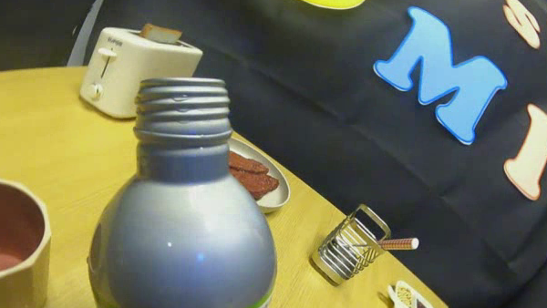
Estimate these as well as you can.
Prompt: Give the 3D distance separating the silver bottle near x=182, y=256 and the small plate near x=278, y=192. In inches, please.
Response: About 16.7 inches apart.

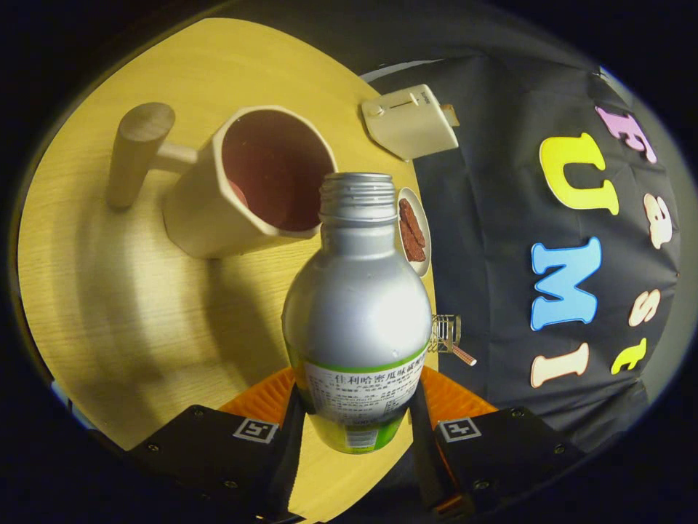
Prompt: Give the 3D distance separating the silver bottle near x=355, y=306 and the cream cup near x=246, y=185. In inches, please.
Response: About 6.3 inches apart.

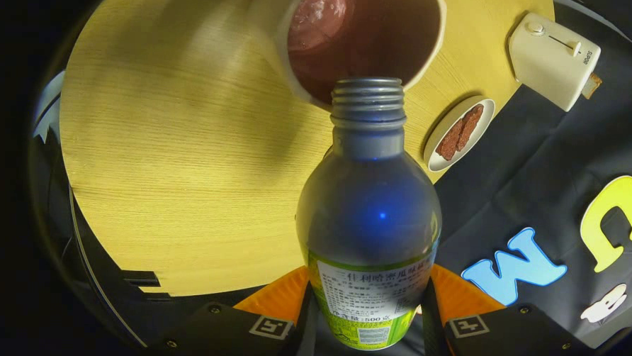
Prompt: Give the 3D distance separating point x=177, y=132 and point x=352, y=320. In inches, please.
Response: About 8.4 inches apart.

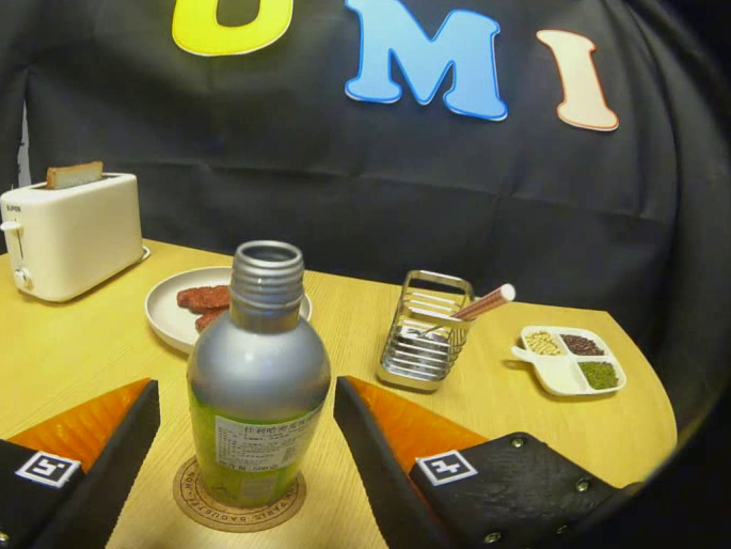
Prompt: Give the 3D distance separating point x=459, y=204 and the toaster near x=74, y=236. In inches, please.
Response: About 23.4 inches apart.

